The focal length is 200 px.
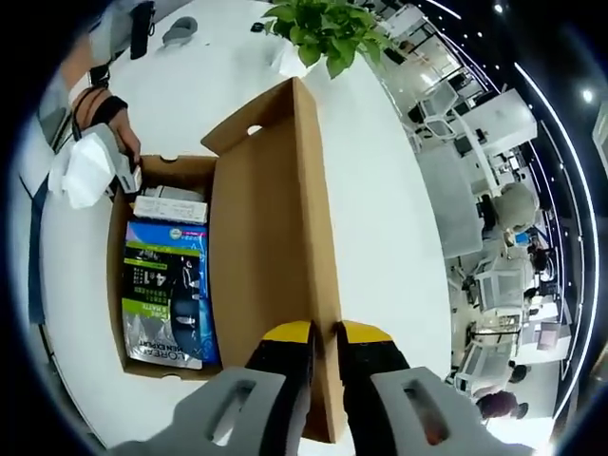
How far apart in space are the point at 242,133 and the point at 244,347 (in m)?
0.24

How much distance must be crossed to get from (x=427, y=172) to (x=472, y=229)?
29.6 cm

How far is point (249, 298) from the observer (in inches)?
7.04

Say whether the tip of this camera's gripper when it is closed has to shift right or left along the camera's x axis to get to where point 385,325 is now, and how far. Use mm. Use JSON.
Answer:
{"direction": "right", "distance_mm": 158}

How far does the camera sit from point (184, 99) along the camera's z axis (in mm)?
312

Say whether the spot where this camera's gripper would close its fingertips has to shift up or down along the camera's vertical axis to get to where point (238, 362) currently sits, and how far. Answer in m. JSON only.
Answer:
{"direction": "down", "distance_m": 0.091}

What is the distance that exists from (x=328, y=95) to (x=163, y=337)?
71.3 centimetres

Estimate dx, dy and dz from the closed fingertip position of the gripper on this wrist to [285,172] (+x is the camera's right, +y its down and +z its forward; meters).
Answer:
(-0.039, -0.110, 0.050)

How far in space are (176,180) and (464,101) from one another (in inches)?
188.81

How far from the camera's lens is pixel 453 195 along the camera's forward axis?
62.7 centimetres

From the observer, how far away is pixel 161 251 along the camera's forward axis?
20.9 cm

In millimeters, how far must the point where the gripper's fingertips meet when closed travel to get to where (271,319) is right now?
65

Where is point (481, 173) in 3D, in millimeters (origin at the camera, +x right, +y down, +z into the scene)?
(2104, -738, 1829)

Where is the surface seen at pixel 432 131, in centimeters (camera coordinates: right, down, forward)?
(130.4, -111.2, 176.0)

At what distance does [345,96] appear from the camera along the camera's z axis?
580 mm

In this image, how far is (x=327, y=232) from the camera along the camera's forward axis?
0.14 meters

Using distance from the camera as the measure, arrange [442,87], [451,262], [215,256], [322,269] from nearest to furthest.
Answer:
[322,269]
[215,256]
[442,87]
[451,262]

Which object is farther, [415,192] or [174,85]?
[415,192]

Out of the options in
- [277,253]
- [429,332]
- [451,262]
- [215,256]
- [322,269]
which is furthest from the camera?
[451,262]

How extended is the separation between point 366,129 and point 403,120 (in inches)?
89.25

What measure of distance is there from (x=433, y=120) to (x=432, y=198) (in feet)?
5.21

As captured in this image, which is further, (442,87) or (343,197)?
(442,87)

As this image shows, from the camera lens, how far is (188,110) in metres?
0.31

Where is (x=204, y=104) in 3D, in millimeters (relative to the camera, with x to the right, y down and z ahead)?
(-248, -286, 333)

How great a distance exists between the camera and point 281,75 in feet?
1.53

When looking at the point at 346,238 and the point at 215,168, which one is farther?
the point at 346,238

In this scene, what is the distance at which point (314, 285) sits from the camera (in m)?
0.11
